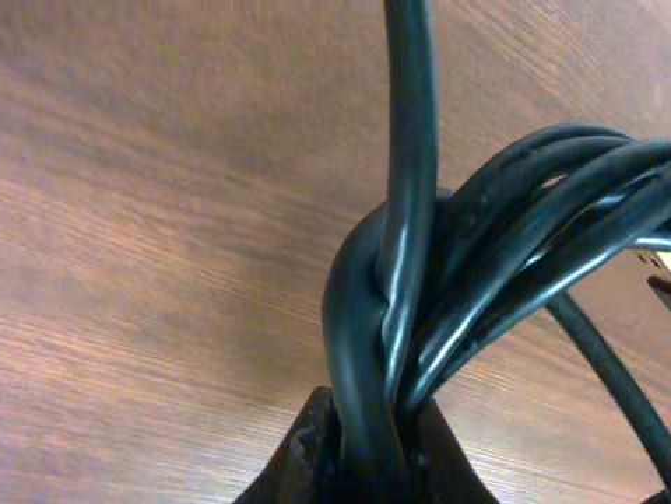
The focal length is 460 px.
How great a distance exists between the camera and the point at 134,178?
0.20m

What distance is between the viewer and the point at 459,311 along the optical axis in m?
0.08

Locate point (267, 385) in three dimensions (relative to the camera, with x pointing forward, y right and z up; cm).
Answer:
(22.2, -3.2, -6.4)

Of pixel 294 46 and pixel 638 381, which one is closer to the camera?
pixel 294 46

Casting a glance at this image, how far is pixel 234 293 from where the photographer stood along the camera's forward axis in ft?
0.71

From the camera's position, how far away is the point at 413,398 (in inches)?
3.16

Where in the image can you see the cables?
(548, 224)

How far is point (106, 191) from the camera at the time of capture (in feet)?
0.65

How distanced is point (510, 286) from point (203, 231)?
6.25 inches

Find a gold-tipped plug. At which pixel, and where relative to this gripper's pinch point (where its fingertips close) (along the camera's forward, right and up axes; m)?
[667, 266], offset (0.007, 0.072, 0.030)

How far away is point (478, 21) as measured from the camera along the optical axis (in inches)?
10.36

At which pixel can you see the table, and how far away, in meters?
(101, 210), 0.198 meters

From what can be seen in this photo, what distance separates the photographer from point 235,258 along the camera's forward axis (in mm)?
216

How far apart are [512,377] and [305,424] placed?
0.772 feet

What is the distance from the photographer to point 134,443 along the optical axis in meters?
0.20

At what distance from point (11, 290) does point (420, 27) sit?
0.612ft

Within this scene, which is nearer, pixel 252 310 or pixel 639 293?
pixel 252 310

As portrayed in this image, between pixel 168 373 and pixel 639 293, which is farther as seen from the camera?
pixel 639 293

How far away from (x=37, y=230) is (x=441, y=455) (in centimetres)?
18.6

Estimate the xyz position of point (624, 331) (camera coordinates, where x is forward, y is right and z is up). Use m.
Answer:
(0.311, 0.211, -0.058)
